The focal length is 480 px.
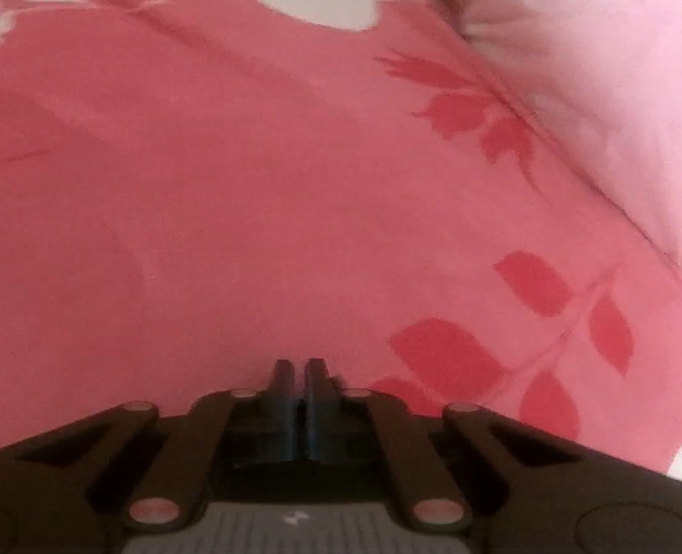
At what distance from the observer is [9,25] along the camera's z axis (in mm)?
184

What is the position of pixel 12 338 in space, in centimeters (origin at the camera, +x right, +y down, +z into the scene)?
(-10.7, 2.1, 13.4)

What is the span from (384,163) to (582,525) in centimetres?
20.8

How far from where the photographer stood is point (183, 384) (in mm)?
152

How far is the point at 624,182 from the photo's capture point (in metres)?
0.328

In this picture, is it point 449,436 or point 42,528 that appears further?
point 449,436

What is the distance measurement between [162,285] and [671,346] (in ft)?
1.039

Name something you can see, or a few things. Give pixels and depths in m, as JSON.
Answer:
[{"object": "blanket", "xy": [157, 216], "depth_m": 0.176}, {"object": "puffy pink quilt", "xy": [577, 53], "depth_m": 0.298}]

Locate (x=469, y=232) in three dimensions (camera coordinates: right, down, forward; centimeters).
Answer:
(6.6, -2.3, 24.4)

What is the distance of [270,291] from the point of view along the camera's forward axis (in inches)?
7.17

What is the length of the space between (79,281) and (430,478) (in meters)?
0.136

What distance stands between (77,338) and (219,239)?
0.066m

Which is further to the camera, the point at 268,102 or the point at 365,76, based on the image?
the point at 365,76

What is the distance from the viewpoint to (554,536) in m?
0.054

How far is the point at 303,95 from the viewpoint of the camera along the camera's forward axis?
0.798ft

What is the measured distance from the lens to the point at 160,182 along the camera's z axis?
0.183 metres

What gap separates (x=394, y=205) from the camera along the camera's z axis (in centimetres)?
23.1

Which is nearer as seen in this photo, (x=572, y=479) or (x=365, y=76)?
(x=572, y=479)
